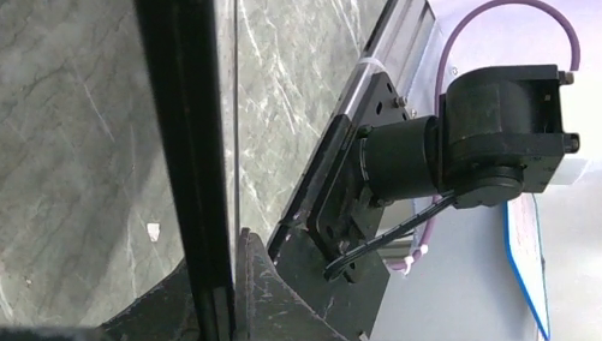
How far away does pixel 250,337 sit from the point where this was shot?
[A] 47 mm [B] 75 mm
B
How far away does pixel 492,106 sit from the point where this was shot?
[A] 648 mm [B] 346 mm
B
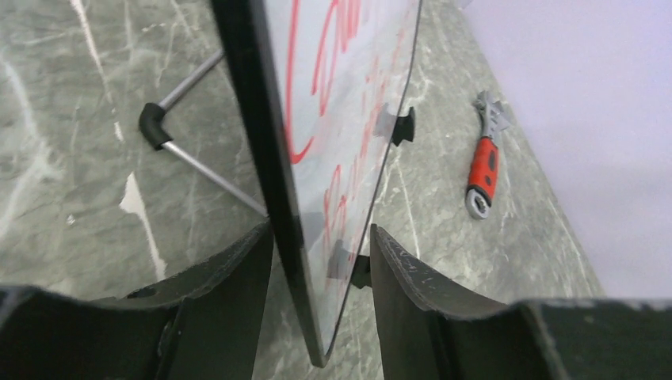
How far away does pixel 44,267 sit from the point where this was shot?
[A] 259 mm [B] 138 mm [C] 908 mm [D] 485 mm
B
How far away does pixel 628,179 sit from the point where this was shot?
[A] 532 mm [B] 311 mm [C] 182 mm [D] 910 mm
A
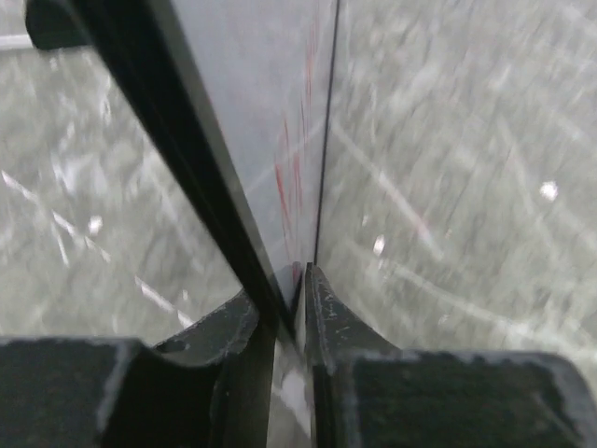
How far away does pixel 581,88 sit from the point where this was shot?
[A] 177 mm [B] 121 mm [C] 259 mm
C
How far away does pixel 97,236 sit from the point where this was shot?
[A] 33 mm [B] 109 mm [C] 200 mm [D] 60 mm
C
